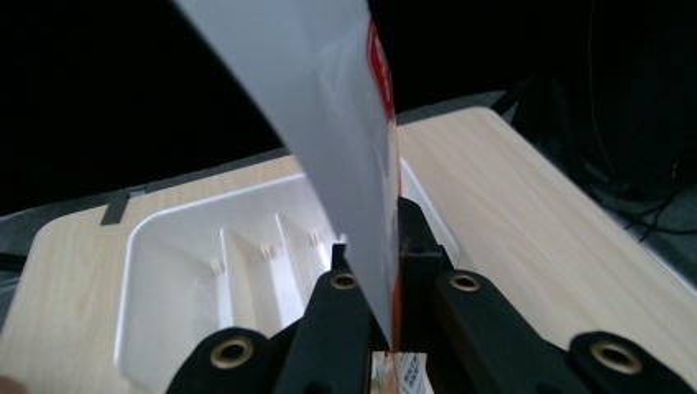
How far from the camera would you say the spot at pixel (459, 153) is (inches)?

18 inches

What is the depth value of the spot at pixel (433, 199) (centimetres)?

40 centimetres

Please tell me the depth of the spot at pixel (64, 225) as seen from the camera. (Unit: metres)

0.42 metres

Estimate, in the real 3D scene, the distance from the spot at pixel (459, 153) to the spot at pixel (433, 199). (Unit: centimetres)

9 centimetres

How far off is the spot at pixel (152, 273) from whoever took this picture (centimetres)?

29 centimetres

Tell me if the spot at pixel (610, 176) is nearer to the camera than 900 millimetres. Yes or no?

No

